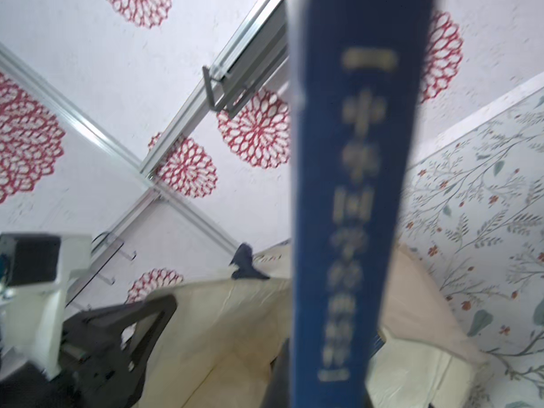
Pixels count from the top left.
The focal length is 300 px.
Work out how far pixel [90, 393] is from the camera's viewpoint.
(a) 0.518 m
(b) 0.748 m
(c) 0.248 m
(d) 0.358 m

(c)

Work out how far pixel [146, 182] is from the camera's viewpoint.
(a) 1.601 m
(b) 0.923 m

(b)

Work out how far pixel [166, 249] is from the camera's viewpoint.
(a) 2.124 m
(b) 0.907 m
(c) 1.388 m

(b)

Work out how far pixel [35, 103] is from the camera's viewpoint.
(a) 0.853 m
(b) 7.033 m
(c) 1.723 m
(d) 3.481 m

(a)

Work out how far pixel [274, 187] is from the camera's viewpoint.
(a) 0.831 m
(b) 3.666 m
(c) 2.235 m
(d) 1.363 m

(a)

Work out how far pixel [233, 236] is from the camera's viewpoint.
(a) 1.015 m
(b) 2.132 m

(a)

